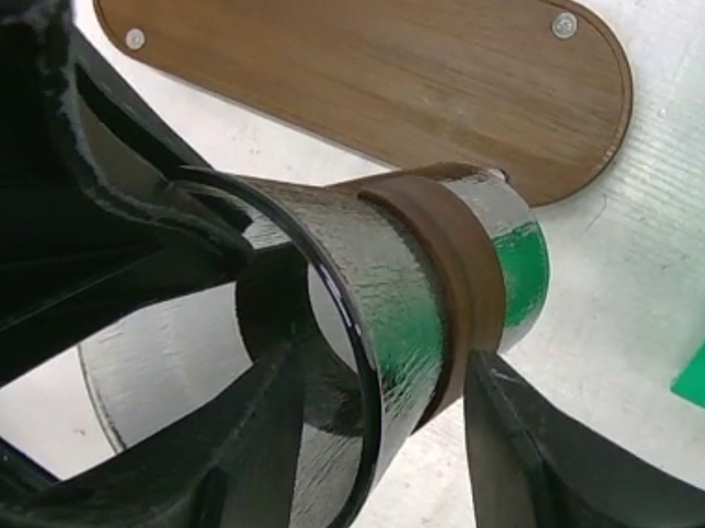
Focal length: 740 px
In camera coordinates, the spot at [307, 324] has a depth of 18.4 centimetres.
The distance from the camera to the spot at [650, 86] is 34.2 centimetres.
The distance of the spot at [397, 36] from the spot at [285, 421] is about 27.4 centimetres.
In camera coordinates, the spot at [397, 212] has a depth of 16.4 centimetres.
The difference in camera distance, the spot at [397, 36] minus the spot at [285, 421], is 23.5 centimetres.
Measured from the camera, the spot at [190, 521] is 6.9 centimetres away.
The depth of the spot at [464, 92] is 34.7 centimetres.
